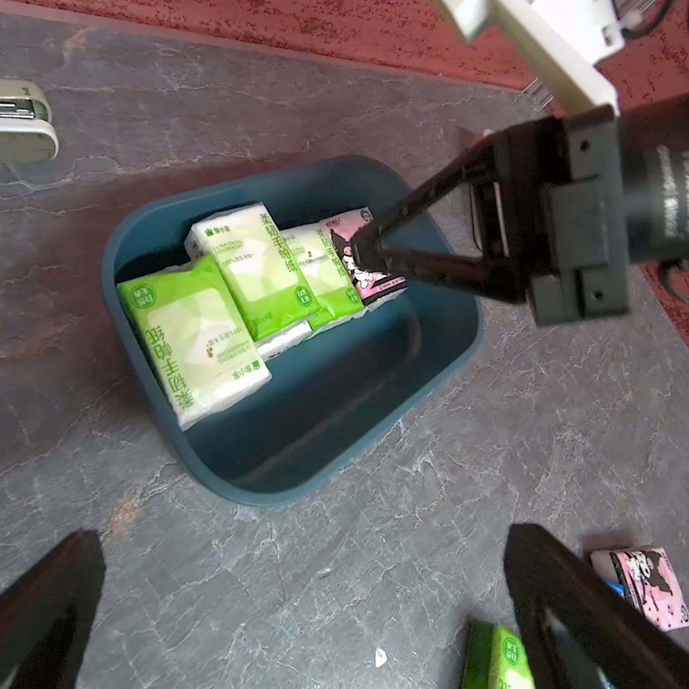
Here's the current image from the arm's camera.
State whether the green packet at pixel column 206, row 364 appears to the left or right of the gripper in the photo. Left.
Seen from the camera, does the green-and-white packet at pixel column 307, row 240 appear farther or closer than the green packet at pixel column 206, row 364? Farther.
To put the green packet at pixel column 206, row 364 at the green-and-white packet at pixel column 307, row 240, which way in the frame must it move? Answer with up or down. Up.
